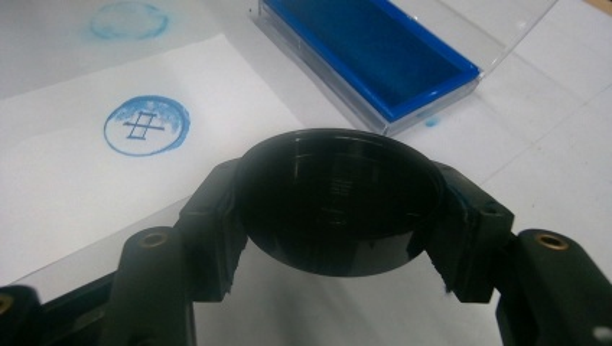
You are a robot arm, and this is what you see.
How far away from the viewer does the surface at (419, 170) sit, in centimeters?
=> 9.7 centimeters
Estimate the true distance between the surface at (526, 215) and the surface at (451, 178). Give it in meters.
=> 0.106 meters
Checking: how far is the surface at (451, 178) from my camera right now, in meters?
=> 0.089 meters
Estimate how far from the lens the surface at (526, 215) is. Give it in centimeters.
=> 16.2 centimeters
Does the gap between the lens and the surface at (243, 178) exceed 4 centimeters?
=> yes
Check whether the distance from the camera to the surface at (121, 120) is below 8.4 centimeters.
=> no
